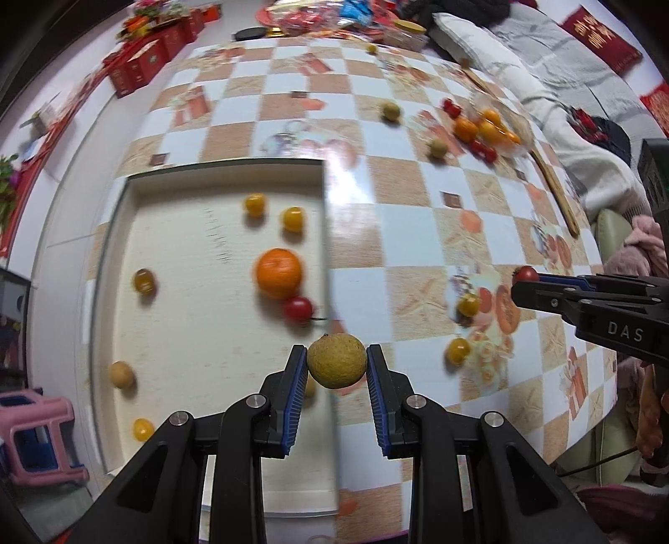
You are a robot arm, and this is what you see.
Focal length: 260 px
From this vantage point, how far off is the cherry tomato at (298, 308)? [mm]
188 mm
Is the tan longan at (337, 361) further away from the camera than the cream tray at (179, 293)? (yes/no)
no
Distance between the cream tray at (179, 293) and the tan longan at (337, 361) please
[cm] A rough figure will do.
16 cm
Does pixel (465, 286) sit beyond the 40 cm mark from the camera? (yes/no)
no
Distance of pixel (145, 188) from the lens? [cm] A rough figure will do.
20 cm
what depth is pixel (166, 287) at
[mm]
193 mm
